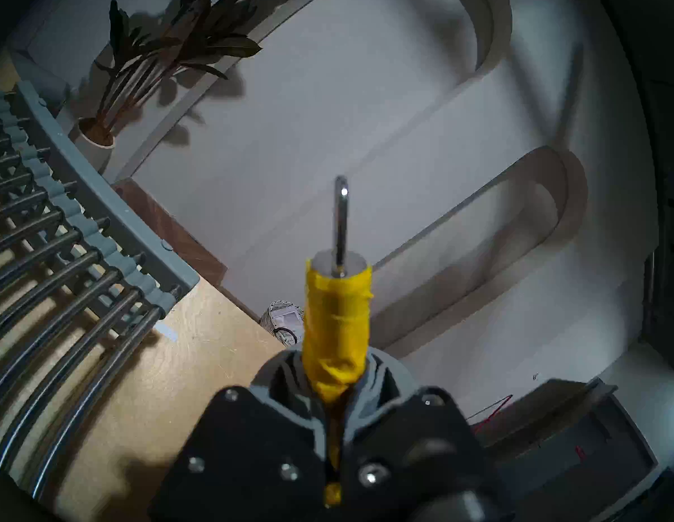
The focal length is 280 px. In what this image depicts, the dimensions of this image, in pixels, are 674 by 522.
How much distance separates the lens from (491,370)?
215.4 centimetres

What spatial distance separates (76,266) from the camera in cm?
12.5

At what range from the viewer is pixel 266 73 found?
1.288 m

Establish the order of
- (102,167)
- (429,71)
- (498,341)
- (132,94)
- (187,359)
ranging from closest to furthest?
(187,359)
(132,94)
(102,167)
(429,71)
(498,341)

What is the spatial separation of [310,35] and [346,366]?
162.6 centimetres

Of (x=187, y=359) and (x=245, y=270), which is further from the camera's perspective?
(x=245, y=270)

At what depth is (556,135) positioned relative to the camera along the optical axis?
4.441ft

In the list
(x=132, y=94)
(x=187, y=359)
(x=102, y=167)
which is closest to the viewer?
(x=187, y=359)

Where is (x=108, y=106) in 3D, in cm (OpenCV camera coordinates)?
(-101.7, -68.9, 101.0)

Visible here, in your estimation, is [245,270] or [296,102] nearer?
[296,102]

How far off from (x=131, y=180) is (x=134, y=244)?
1679 millimetres

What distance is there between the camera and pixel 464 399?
2.665 meters

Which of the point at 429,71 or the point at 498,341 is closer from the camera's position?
the point at 429,71

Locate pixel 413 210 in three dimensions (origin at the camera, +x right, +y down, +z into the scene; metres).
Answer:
(0.422, -0.281, 1.487)

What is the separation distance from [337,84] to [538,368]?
126.45 inches

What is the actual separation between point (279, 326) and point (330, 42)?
55.52 inches

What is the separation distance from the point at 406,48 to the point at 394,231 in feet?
3.165

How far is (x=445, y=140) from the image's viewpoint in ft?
4.377

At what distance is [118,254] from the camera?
0.153 metres

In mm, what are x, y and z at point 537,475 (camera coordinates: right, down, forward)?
(3095, 3313, 3313)

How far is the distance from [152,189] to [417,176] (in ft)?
4.892

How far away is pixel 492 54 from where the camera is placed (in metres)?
1.252

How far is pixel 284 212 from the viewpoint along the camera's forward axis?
5.293 feet
